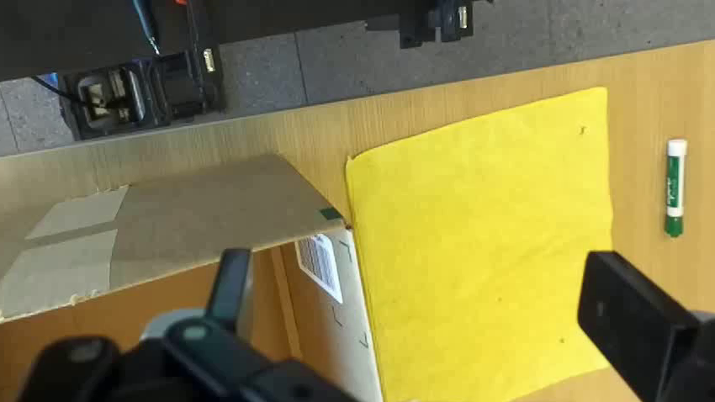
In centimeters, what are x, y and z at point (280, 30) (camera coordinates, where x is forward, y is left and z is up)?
(55.8, 7.1, 15.7)

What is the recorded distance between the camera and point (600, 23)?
1.581 metres

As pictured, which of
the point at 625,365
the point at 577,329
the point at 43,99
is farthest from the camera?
the point at 43,99

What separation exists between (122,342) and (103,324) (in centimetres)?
2.8

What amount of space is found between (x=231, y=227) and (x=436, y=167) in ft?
1.097

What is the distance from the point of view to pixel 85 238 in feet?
1.454

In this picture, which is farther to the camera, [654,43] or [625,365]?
[654,43]

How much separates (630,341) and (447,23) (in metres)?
0.475

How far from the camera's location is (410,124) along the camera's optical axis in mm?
664

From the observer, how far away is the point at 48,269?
39.5cm

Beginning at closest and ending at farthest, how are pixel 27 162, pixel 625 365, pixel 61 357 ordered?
1. pixel 61 357
2. pixel 625 365
3. pixel 27 162

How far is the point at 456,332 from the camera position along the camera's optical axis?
73.8cm

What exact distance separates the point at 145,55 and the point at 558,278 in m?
0.531

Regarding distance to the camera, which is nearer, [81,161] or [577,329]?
[81,161]

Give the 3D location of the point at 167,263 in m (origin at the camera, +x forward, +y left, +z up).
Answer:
(0.353, 0.111, -0.037)

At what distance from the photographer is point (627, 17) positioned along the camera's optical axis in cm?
159.8

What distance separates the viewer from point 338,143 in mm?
648

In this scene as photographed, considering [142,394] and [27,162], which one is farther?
[27,162]

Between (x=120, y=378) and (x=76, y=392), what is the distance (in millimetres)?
11

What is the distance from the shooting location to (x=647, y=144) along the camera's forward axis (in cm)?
75.0

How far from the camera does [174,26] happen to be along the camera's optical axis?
1.726 feet

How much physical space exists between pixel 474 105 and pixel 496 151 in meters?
0.058

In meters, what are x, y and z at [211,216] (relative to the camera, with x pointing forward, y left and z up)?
(0.432, 0.104, -0.011)
